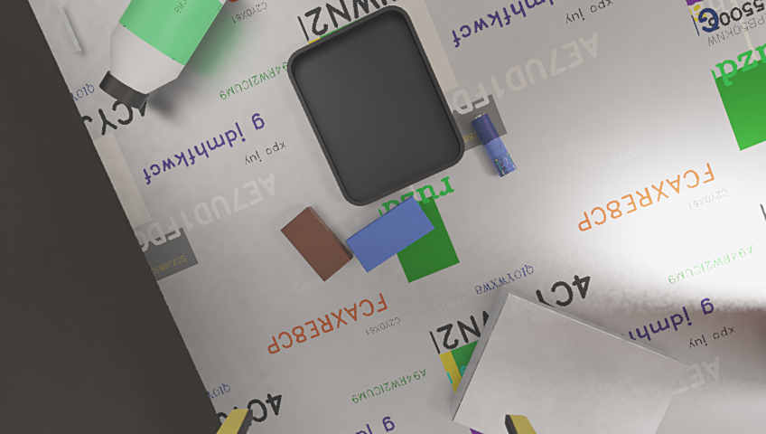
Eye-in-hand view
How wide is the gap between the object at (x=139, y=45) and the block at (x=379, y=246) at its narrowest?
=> 18.4 cm
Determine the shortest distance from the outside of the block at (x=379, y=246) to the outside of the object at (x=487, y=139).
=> 6.6 cm
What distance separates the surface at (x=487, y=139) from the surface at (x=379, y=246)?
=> 11.8 cm
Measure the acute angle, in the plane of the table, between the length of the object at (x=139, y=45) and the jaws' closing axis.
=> 55°
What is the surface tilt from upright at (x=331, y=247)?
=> 89°
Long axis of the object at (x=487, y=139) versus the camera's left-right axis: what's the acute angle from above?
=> 61°
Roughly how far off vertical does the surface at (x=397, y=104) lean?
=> 90°
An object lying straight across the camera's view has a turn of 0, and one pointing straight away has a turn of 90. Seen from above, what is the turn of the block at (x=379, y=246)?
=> 34°
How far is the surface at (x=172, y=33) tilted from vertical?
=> 39°
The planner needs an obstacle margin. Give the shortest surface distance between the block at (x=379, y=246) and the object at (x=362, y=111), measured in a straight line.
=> 0.8 cm
